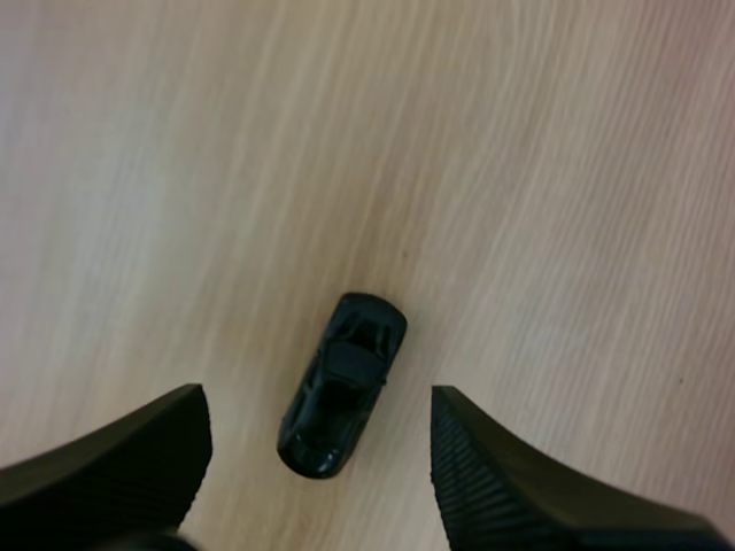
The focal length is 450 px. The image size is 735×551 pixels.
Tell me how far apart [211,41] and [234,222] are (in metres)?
0.07

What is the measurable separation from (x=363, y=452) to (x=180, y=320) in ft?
0.29

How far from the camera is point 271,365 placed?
175mm

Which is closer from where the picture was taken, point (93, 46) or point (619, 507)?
point (619, 507)

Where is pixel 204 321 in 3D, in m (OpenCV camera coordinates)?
(-0.064, 0.016, 0.173)

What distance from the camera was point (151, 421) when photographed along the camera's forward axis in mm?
93

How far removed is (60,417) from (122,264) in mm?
66

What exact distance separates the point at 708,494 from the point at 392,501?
0.13 m

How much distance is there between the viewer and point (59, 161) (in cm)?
16.7

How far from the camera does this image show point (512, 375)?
0.584 ft

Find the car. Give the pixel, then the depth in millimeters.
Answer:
[341,386], 160 millimeters

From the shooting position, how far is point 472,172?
6.75 inches

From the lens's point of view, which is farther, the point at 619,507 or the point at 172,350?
the point at 172,350

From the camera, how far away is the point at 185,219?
0.17m

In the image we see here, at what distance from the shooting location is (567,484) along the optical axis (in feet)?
0.22

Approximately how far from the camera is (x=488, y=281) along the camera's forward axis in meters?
0.17

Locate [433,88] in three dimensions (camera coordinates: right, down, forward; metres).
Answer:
(0.024, -0.073, 0.168)

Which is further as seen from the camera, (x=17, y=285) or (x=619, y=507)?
(x=17, y=285)
